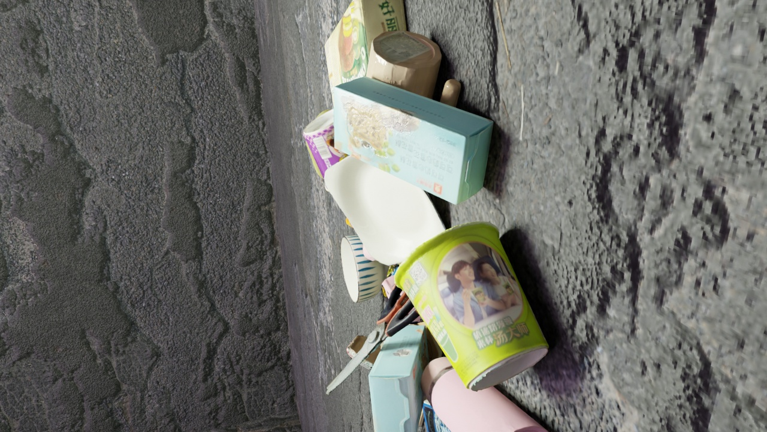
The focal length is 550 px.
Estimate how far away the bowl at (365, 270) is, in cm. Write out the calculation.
Edges: (356, 235), (356, 302)
Real size: about 11.6 cm
Size in the image = 302 - 235 = 67 px
Depth = focal length * real size / size in the image = 550 * 11.6 / 67 = 95.2 cm
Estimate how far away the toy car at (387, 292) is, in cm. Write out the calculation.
Edges: (391, 275), (421, 324)
Real size: about 7.9 cm
Size in the image = sqrt((421 - 391)^2 + (324 - 275)^2) = 57 px
Depth = focal length * real size / size in the image = 550 * 7.9 / 57 = 76.2 cm
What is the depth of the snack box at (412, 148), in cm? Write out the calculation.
Edges: (332, 109), (486, 165)
Real size: about 16.9 cm
Size in the image = sqrt((486 - 332)^2 + (165 - 109)^2) = 164 px
Depth = focal length * real size / size in the image = 550 * 16.9 / 164 = 56.7 cm
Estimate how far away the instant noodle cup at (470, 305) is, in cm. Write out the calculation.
Edges: (436, 235), (507, 379)
Real size: about 14.7 cm
Size in the image = sqrt((507 - 436)^2 + (379 - 235)^2) = 161 px
Depth = focal length * real size / size in the image = 550 * 14.7 / 161 = 50.2 cm
